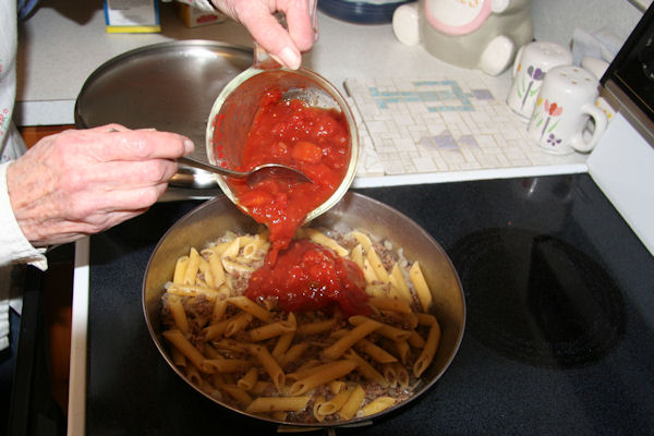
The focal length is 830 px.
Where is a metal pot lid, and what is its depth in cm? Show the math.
Pixel: (165, 93)
Opposite edges: (75, 108), (250, 64)
Span in the image = √((250 - 75)² + (108 - 64)²) = 180 px
Real span ≈ 20.0 cm
Distance = focal length × real span / span in the image = 830 × 20.0 / 180 = 92.2 cm
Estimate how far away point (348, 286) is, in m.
0.796
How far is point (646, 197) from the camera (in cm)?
87.3
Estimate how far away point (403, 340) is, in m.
0.754
